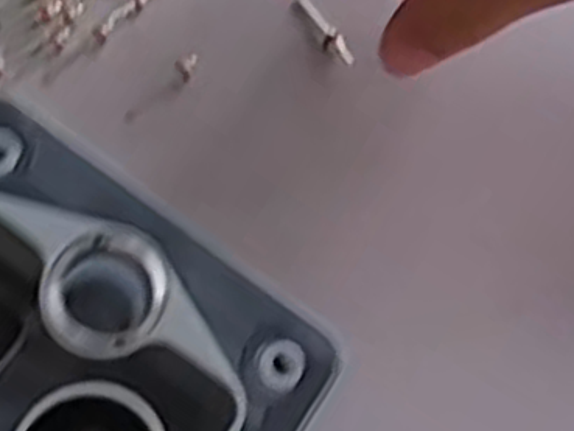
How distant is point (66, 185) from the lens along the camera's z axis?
0.256m

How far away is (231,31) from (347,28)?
3.7cm

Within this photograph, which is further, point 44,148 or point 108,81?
point 108,81

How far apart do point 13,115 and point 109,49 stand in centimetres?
7.5

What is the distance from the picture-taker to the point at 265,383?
0.836 ft

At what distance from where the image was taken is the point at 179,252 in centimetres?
25.5

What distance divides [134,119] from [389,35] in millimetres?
95

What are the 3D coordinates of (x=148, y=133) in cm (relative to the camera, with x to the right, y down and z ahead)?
(-4.2, -2.5, 31.9)

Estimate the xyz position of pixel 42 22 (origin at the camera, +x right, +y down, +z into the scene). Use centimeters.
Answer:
(-7.7, -6.1, 32.9)

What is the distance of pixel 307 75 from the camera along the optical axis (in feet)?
1.060

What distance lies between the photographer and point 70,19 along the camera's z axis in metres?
0.328

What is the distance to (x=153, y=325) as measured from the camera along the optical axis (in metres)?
0.219

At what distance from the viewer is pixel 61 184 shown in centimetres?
25.6

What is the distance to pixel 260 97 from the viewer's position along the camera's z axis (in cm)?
32.3

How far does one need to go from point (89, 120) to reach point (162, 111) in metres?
0.022

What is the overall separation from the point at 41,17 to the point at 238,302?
129 millimetres

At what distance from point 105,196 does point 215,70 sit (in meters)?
0.081

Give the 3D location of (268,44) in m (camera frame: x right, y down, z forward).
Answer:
(-0.006, -0.054, 0.326)

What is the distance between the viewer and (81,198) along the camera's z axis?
0.837ft
